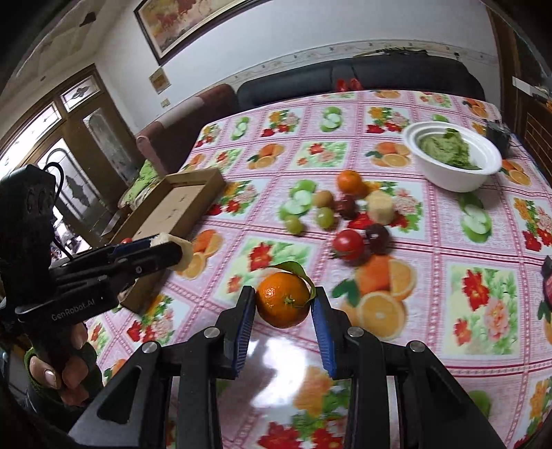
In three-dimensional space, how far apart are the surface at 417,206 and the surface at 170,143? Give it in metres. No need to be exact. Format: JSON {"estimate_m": 1.51}
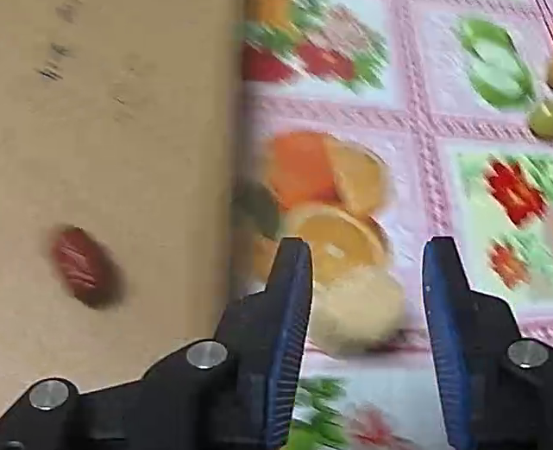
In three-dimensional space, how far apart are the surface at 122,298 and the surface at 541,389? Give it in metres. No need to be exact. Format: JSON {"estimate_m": 0.17}
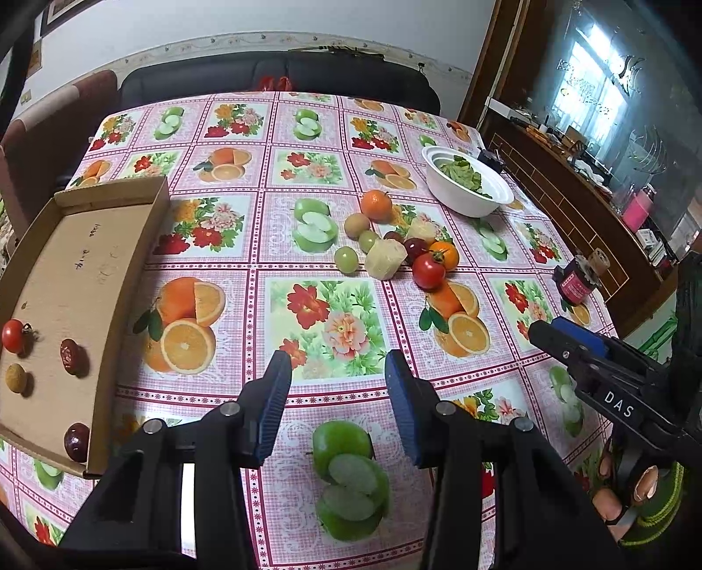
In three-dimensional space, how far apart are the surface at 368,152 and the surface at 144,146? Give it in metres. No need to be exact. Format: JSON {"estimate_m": 0.38}
